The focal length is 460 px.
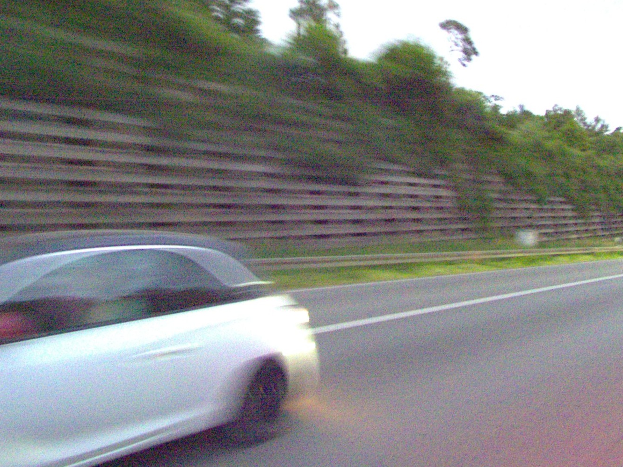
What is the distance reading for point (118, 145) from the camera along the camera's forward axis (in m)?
13.9

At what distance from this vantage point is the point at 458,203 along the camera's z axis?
27369 mm

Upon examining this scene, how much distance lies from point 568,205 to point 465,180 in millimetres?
16656

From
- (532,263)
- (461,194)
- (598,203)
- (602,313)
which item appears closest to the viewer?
(602,313)

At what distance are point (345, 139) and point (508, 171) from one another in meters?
16.7

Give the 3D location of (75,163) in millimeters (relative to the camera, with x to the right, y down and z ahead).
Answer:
(-6926, -1977, 13170)

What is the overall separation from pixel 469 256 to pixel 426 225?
218 inches

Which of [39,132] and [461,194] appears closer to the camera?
[39,132]

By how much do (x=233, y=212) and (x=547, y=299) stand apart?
10.0 meters

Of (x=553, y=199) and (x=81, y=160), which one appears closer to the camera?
(x=81, y=160)

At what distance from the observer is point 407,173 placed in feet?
79.9

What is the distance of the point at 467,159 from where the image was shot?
29.6 metres

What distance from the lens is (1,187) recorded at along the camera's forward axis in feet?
37.6

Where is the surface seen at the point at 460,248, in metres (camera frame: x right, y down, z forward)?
(7.21, 0.69, 23.05)

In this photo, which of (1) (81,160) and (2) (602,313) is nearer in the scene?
(2) (602,313)

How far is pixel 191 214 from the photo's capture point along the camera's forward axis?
598 inches

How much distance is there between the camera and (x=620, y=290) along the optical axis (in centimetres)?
1265

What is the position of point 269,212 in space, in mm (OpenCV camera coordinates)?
(-1617, -758, 17417)

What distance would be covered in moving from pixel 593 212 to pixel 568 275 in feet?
101

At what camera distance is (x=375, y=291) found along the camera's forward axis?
1162cm

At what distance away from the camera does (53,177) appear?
12.4m

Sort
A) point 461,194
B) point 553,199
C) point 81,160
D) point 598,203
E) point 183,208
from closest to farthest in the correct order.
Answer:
point 81,160, point 183,208, point 461,194, point 553,199, point 598,203

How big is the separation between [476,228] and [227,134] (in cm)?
1768
